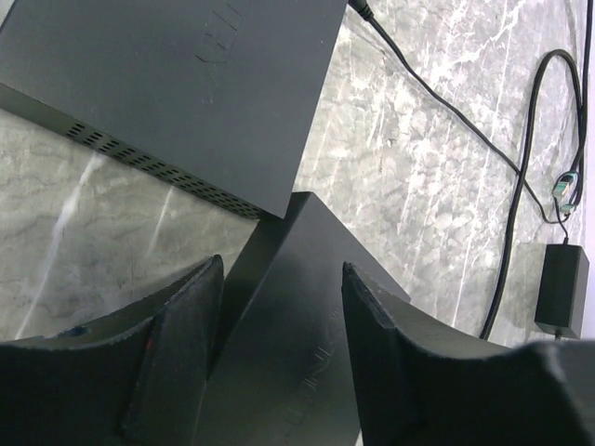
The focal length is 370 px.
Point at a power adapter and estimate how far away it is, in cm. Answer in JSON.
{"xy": [562, 291], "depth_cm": 43.3}
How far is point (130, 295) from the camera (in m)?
0.132
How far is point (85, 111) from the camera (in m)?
0.098
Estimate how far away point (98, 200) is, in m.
0.124
